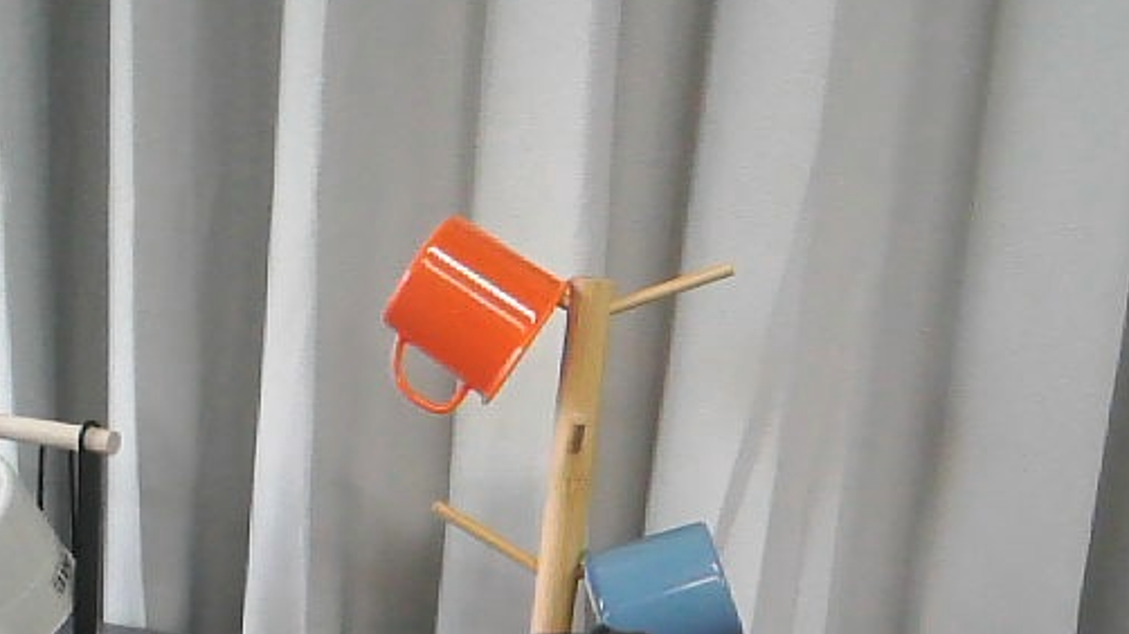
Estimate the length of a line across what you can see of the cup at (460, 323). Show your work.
True span ≈ 6.8 cm
Endpoints: (399, 285), (519, 360)
Apparent span = √((519 − 399)² + (360 − 285)²) = 142 px
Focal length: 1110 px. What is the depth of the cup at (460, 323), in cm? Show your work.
Depth = focal length × true span / apparent span = 1110 × 6.8 / 142 = 53.2 cm
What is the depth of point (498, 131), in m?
0.679
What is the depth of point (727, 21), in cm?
64.6
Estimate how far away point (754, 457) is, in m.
0.687
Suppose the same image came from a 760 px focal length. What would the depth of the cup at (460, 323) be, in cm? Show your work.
Depth = focal length × true span / apparent span = 760 × 6.8 / 142 = 36.4 cm
